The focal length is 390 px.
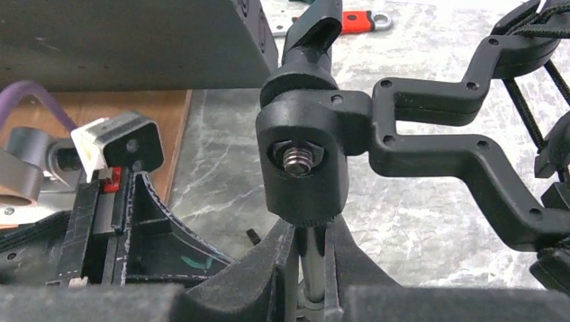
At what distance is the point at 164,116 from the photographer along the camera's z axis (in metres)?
0.462

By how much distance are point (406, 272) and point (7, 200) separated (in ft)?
1.171

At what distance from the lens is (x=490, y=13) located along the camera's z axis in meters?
0.529

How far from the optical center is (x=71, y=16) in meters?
0.259

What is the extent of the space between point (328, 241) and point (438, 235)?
30.1cm

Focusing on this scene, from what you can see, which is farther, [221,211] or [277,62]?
[277,62]

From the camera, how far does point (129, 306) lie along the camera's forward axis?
35 millimetres

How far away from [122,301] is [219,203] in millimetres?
381

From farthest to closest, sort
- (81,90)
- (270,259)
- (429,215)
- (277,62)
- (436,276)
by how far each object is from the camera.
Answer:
(81,90), (277,62), (429,215), (436,276), (270,259)

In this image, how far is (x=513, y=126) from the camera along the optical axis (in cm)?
42.9

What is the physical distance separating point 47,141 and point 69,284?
249 millimetres

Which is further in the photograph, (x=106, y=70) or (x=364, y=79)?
(x=364, y=79)

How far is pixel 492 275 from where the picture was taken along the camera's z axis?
34.4 cm

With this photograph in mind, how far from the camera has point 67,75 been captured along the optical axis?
0.407 m

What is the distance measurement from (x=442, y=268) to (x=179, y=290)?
367 mm

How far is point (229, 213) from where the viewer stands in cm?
40.4

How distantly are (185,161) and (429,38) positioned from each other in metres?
0.352

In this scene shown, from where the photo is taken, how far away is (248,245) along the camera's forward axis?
38.4cm

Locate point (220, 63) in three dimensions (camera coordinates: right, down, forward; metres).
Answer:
(-0.058, -0.089, 0.366)

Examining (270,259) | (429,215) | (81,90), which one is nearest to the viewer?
(270,259)

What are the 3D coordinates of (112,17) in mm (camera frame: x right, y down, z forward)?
(-107, -90, 260)

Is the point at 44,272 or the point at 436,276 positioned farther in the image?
the point at 436,276

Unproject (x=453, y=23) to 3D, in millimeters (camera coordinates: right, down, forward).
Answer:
(234, -191, 524)
